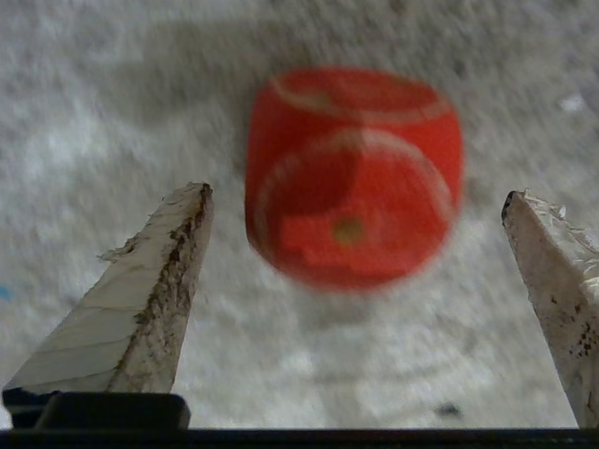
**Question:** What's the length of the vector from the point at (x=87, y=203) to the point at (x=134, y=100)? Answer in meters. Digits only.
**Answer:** 0.049

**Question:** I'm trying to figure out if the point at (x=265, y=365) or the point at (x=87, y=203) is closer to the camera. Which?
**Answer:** point at (x=87, y=203)

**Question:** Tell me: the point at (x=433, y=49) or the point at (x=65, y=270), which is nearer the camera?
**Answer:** point at (x=433, y=49)

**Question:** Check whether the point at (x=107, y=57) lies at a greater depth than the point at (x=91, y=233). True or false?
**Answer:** False.

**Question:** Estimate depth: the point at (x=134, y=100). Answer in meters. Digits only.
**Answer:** 0.134

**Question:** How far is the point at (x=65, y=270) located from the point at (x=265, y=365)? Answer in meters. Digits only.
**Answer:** 0.103

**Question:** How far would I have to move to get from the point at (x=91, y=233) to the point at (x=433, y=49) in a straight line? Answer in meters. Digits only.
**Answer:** 0.144

